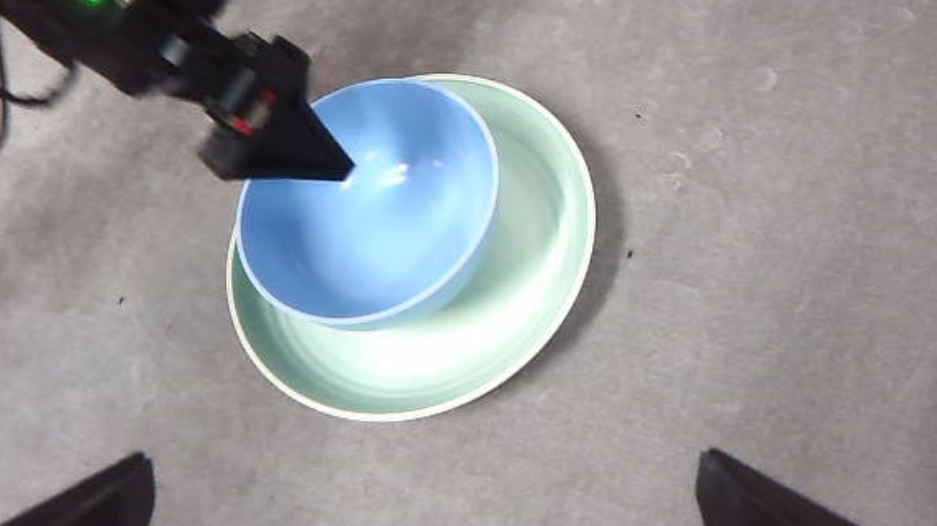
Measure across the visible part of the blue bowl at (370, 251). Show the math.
Actual size ≈ 13.2 cm
Edge pixels: (289, 311), (467, 105)
Size in pixels = sqrt((467 - 289)^2 + (311 - 105)^2) = 272 px
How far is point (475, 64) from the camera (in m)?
0.445
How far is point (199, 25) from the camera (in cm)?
28.0
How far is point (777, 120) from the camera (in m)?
0.373
